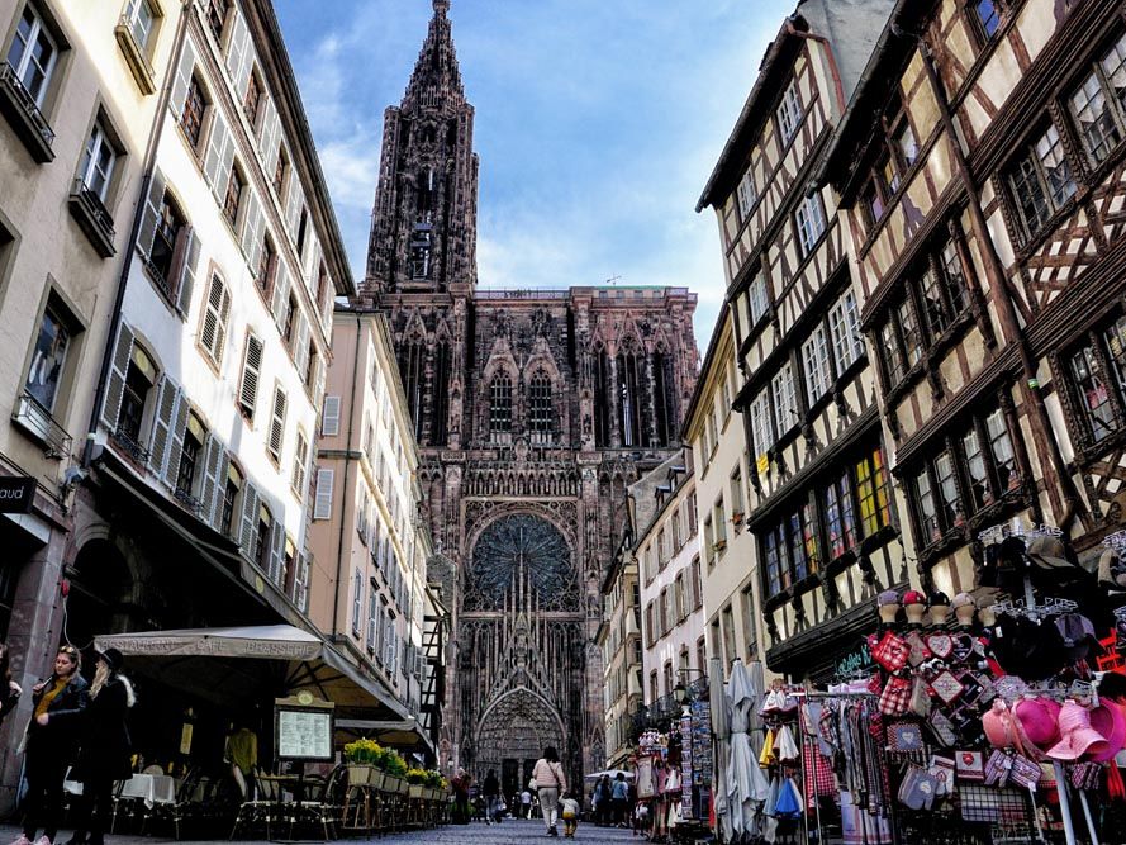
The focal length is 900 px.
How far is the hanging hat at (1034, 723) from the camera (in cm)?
510.9
